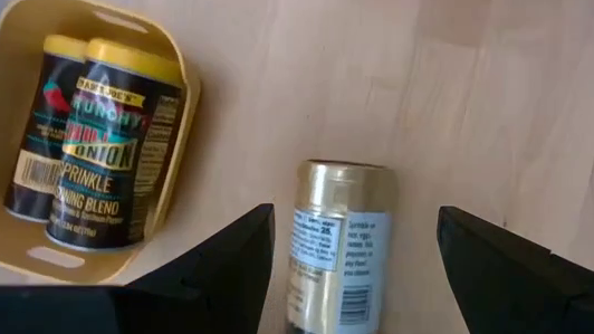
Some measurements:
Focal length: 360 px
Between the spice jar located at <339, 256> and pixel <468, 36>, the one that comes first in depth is the spice jar located at <339, 256>.
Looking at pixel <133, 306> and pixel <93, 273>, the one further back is pixel <93, 273>.
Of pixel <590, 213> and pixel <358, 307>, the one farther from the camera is pixel <590, 213>.
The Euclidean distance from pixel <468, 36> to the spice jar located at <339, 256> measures 173 mm.
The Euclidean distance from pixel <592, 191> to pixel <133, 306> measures 301 mm.
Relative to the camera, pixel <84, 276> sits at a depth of 211 mm.
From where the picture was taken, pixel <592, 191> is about 242 mm away.
